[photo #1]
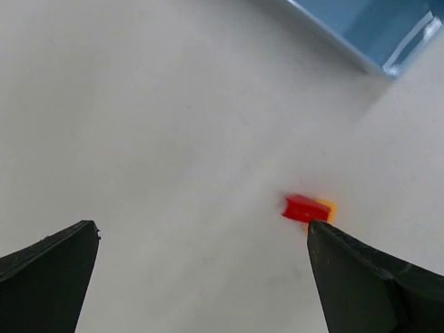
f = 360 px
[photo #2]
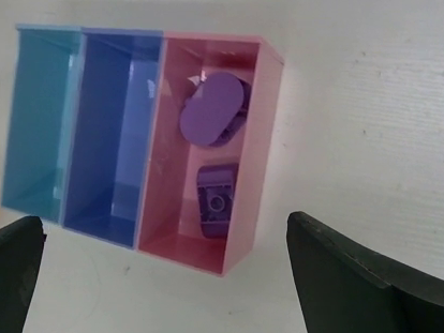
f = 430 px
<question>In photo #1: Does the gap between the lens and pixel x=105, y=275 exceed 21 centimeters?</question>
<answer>yes</answer>
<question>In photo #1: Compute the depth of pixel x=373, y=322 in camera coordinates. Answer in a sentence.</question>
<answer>Its depth is about 9.0 centimeters.</answer>
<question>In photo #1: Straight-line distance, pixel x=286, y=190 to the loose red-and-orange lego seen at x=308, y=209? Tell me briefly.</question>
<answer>2.6 centimeters</answer>
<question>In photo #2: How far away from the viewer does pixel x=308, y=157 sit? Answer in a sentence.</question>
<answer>The camera is 34.6 centimeters from pixel x=308, y=157.</answer>
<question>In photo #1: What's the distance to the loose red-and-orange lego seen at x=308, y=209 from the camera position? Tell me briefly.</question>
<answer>Around 27.9 centimeters.</answer>
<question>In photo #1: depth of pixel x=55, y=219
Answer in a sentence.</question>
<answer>It's roughly 35.5 centimeters from the lens.</answer>
